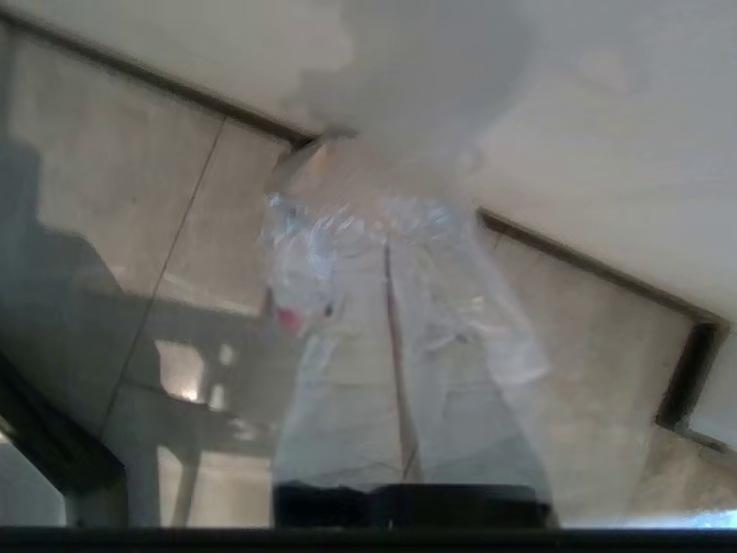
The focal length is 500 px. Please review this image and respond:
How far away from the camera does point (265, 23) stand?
0.375m

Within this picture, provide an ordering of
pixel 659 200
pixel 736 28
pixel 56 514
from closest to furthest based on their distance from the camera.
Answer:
pixel 736 28 < pixel 56 514 < pixel 659 200

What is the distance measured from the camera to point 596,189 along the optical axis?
47.5cm

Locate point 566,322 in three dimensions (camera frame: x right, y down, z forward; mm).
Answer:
(310, 73, 793)

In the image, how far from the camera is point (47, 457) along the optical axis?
15.71 inches

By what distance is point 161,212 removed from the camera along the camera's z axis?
629 mm

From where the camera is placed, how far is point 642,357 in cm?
82.8

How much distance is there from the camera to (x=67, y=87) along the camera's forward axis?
23.50 inches

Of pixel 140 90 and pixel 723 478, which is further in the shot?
pixel 723 478

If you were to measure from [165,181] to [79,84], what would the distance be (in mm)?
158

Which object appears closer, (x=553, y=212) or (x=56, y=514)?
(x=56, y=514)

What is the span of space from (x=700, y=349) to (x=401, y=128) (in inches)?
26.13

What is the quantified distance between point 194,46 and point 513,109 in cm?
30.6

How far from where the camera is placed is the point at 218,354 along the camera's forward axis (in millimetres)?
656

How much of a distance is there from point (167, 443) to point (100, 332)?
17.2 centimetres

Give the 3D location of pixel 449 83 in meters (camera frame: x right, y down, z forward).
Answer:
(0.059, -0.143, 0.370)

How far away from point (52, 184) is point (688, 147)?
0.665 metres

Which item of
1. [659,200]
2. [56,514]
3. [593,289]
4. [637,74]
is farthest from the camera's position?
[593,289]

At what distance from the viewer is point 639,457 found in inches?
32.53

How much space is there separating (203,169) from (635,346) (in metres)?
0.723

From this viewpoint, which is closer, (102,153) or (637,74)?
(637,74)

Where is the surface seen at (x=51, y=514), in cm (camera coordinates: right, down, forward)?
(-25.7, 19.4, 38.3)

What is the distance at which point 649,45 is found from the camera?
25.9 cm
